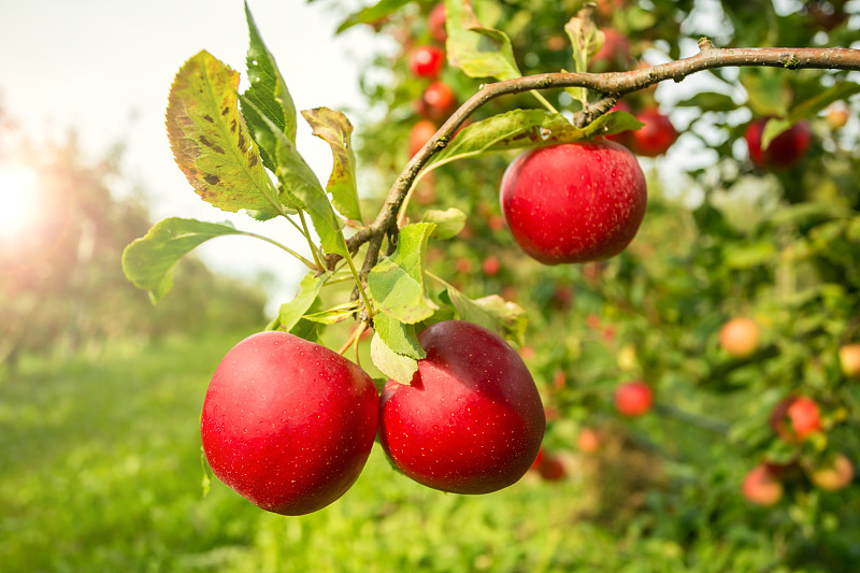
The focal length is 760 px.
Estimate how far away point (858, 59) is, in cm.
29.7
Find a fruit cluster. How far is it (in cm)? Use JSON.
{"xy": [340, 414], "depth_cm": 31.3}
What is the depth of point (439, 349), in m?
0.332
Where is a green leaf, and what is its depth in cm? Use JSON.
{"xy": [527, 133], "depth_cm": 35.4}
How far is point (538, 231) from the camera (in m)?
0.379
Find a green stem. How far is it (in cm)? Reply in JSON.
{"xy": [284, 247], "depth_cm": 35.4}
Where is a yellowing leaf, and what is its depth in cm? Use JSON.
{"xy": [216, 138], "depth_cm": 30.2}
